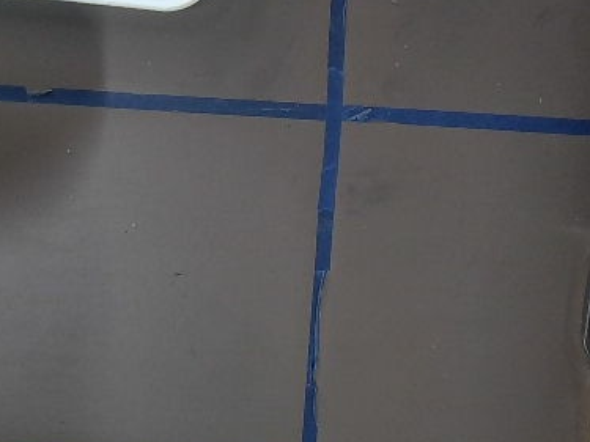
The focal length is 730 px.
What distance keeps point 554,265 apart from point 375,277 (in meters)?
0.12

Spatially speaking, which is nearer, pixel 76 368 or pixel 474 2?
pixel 474 2

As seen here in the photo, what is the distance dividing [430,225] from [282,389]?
0.15m

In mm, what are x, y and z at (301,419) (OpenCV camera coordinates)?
(4, 133, 493)

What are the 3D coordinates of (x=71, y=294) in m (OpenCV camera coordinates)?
(-0.143, 0.047, 0.475)

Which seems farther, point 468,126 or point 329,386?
point 329,386

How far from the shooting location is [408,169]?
461 mm

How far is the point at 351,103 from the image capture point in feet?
1.49

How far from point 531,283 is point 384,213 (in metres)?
0.11

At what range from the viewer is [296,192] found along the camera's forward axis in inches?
18.30

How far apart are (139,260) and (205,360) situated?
80mm

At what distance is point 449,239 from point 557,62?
0.13 metres

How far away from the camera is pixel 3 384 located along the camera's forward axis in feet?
1.60

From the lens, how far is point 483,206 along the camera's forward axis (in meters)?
0.46

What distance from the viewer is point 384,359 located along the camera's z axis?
1.590 ft

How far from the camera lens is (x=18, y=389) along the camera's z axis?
0.49 meters

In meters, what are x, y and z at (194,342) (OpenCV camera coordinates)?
(-0.066, 0.079, 0.483)

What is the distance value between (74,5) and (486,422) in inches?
14.83

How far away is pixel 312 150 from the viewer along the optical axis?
460 mm

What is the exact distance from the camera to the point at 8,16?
0.45 m

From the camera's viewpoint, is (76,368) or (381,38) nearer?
(381,38)
